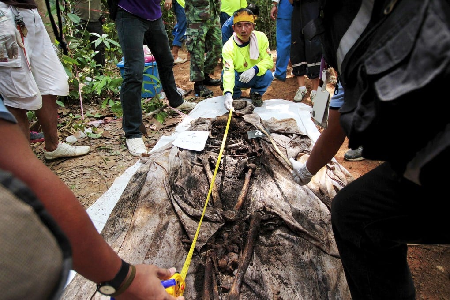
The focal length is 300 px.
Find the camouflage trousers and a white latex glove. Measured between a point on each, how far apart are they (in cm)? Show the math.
Camouflage trousers: at (202, 46), depth ≈ 287.0 cm
White latex glove: at (300, 172), depth ≈ 126.3 cm
Offset across the image ≈ 122.2 cm
Depth offset = 287.0 - 126.3 = 160.7 cm
Total distance = sqrt(offset across the image^2 + depth offset^2) = sqrt(122.2^2 + 160.7^2) = 201.9 cm
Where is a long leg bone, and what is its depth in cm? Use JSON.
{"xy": [214, 186], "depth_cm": 150.9}
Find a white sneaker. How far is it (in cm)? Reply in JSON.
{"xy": [66, 151], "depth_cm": 196.4}
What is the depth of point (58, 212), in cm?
64.1
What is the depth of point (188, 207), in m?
1.369
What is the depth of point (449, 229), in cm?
70.8
